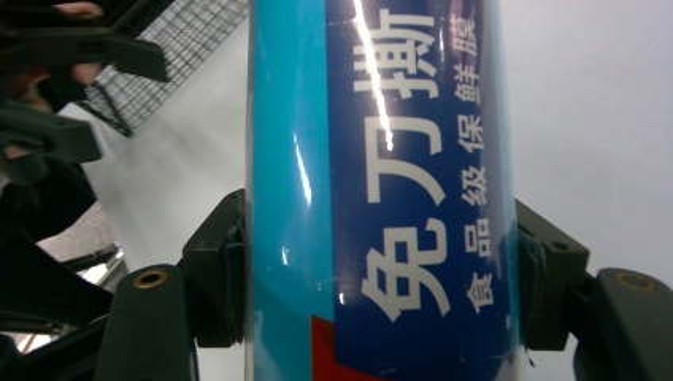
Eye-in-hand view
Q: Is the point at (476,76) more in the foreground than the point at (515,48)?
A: Yes
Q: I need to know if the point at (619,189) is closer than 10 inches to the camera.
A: Yes
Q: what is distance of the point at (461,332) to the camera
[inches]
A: 2.3 inches from the camera.
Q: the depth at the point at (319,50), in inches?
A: Its depth is about 2.4 inches.
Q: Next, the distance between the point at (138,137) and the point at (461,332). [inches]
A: Roughly 14.8 inches in a straight line.
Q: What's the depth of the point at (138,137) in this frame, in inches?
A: 13.8 inches or so.
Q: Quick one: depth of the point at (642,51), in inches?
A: 7.4 inches, roughly.
